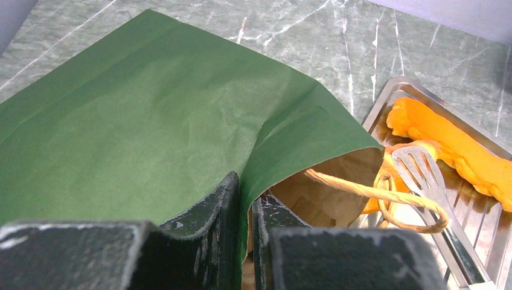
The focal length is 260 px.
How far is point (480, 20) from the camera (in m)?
0.460
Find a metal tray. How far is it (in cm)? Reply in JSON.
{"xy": [486, 222], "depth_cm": 36.5}
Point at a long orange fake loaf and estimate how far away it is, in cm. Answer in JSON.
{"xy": [415, 123], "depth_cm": 35.9}
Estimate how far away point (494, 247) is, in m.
0.354
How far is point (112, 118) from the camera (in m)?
0.264
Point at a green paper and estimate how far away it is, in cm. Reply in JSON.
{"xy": [169, 109], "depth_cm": 27.2}
